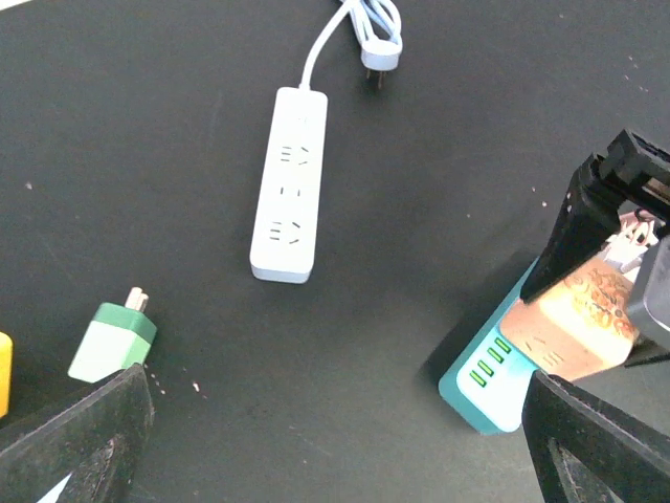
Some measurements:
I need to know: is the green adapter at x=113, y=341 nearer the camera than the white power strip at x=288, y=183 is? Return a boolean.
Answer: True
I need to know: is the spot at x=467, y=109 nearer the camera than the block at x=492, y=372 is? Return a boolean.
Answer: False
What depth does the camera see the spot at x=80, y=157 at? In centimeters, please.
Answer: 32.8 centimeters
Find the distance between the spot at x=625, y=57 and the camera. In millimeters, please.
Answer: 498 millimeters
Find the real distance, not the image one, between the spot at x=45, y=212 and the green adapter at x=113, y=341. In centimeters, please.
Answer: 14.0 centimeters
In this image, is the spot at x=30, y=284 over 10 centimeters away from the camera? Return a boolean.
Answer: True
